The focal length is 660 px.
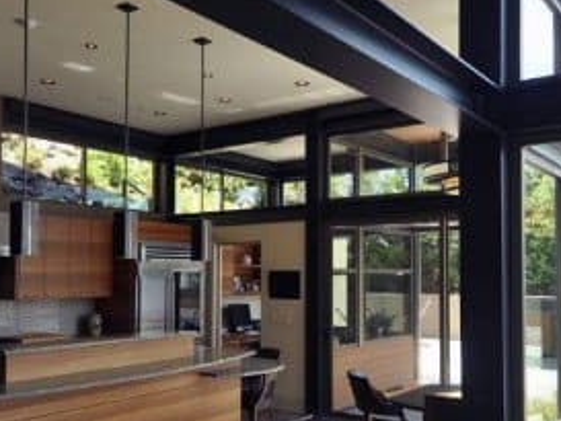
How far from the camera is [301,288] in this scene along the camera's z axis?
7798 mm

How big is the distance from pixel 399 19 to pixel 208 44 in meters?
3.70

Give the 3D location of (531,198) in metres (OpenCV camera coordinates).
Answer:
(1.22, -0.05, 3.23)

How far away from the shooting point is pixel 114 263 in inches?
307

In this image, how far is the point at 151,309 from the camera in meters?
7.82

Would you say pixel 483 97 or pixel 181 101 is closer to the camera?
pixel 483 97

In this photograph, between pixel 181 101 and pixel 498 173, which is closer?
pixel 498 173

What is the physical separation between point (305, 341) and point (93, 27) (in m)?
4.20

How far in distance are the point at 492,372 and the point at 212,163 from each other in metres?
6.27

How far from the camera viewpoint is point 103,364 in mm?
4948

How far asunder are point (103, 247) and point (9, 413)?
3658mm

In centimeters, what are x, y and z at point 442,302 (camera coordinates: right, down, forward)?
(176, 101, 712)

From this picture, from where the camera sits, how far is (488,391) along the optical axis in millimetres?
2973

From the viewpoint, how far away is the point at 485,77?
2940 mm

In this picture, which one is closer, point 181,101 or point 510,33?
point 510,33

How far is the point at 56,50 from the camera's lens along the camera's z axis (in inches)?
225

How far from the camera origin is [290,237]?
7.97 metres

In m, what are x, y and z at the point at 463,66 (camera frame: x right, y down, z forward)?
(0.73, -0.57, 2.69)

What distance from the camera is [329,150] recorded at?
784cm

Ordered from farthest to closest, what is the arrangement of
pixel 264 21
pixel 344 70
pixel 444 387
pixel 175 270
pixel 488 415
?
1. pixel 175 270
2. pixel 444 387
3. pixel 488 415
4. pixel 344 70
5. pixel 264 21

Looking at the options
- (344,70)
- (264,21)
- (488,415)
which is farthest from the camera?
(488,415)

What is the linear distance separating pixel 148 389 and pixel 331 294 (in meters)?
3.05

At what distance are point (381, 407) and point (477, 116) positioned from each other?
2638 millimetres
